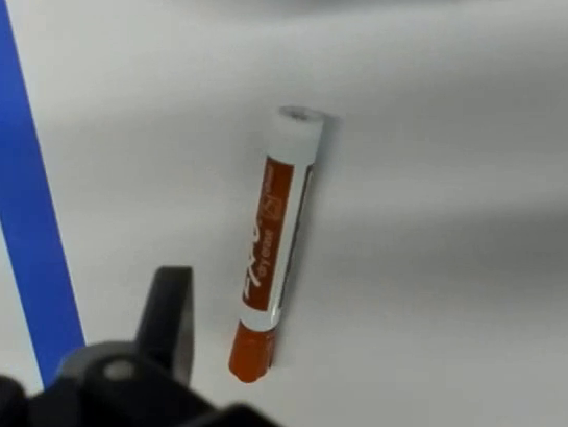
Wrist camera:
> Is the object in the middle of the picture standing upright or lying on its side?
It is lying on its side.
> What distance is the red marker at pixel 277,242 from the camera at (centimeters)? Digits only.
30.6
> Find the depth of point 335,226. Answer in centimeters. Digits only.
31.5
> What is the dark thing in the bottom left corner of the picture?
It is part of a robot gripper.
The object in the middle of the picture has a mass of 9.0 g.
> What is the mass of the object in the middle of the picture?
Its mass is 9.0 g.
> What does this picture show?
A dry erase marker with an orange-red cap and label lies on a pale surface, with a blue strip on the left and part of a dark gripper at the bottom left.
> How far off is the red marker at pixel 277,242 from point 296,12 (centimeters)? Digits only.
8.9
